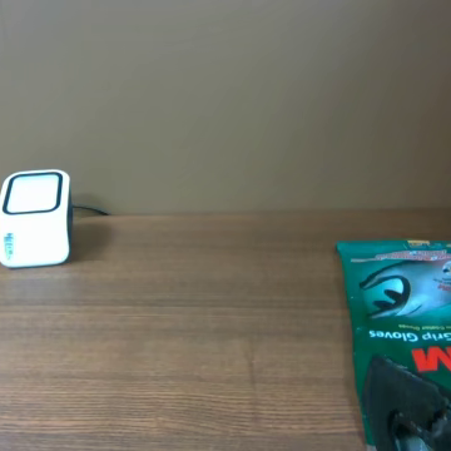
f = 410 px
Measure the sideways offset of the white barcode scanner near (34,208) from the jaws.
16.9 cm to the left
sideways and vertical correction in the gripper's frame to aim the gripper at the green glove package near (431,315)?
24.3 cm to the right, 16.0 cm down
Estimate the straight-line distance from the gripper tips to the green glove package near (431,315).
37.3 cm
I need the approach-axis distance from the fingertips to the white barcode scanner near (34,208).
39.7 cm
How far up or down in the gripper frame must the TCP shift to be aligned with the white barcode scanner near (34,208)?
12.2 cm down
